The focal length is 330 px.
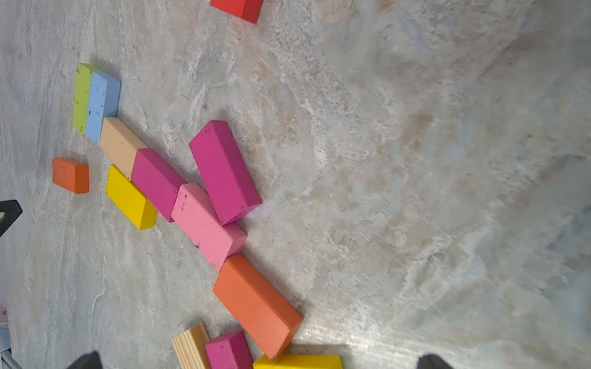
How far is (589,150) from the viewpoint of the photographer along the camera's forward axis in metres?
0.134

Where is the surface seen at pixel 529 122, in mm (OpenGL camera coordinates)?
(94, 23, -143)

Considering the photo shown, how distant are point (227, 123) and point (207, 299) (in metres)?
0.130

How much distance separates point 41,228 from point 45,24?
0.254 metres

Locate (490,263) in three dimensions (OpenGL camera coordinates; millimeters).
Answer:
(85, -33, -155)

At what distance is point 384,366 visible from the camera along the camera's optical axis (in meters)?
0.181

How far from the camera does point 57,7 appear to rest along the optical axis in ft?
1.170

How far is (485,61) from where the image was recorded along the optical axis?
0.148m

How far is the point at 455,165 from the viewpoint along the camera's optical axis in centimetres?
15.8

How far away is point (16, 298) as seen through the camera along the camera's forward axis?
0.526 m

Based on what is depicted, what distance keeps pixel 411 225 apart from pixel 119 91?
0.914 feet

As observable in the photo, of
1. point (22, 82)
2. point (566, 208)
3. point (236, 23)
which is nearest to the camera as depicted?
point (566, 208)

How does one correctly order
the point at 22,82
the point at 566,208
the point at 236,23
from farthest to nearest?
the point at 22,82 > the point at 236,23 > the point at 566,208

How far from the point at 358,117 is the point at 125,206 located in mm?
220

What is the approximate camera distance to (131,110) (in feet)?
0.962

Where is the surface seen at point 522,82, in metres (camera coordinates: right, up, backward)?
(0.091, 0.038, -0.142)

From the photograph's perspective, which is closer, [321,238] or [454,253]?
[454,253]

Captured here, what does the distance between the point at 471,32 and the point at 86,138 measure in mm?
361

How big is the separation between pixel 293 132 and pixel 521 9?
0.115 m

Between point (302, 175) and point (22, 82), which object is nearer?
point (302, 175)

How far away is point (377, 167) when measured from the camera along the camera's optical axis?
0.175m

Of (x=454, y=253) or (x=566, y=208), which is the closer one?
(x=566, y=208)

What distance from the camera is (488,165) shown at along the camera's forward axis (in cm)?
15.2
